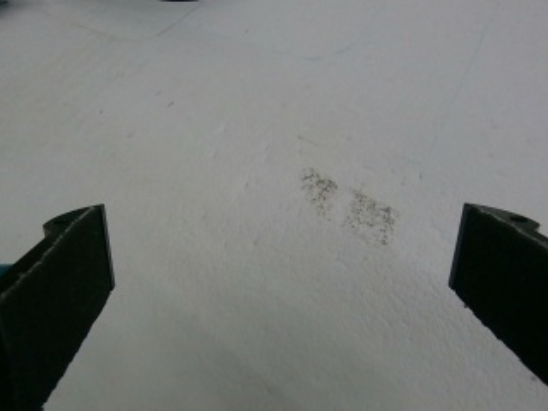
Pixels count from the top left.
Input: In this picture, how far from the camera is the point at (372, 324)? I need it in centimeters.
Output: I'd estimate 15.3 centimeters.
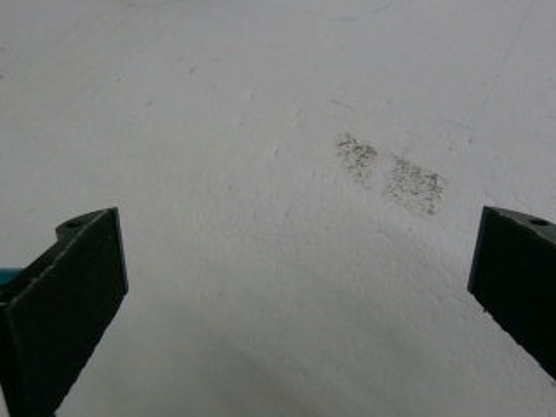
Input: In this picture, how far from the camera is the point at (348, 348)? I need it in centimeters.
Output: I'd estimate 13.1 centimeters.
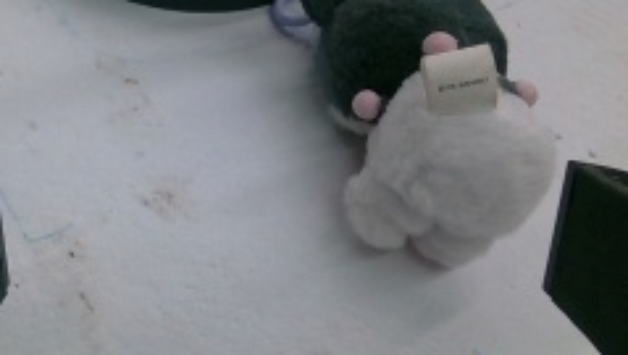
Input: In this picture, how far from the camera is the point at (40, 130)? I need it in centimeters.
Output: I'd estimate 18.3 centimeters.
